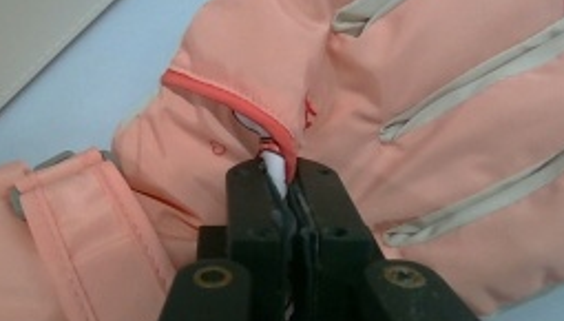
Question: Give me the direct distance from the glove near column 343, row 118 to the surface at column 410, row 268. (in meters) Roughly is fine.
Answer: 0.06 m.

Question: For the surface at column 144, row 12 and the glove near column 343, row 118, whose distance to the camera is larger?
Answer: The surface at column 144, row 12.

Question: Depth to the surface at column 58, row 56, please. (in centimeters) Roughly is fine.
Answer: 16 cm.

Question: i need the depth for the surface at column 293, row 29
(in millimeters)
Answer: 113 mm.

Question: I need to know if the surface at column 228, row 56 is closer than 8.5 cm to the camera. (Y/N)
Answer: N.

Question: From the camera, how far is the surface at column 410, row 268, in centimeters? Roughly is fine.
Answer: 7 cm.

